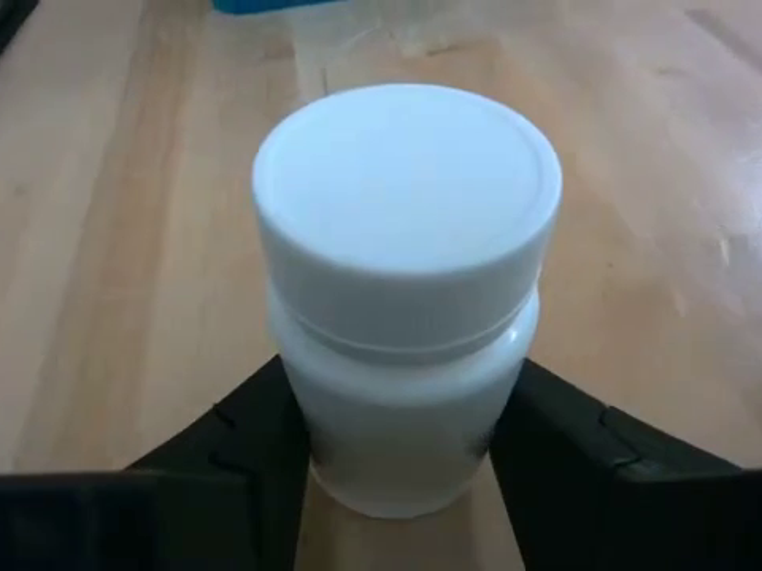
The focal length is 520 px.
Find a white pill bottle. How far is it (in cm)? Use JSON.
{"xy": [408, 172], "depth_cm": 6.1}
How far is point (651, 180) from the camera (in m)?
0.161
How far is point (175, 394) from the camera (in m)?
0.123
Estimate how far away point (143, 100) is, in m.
0.213
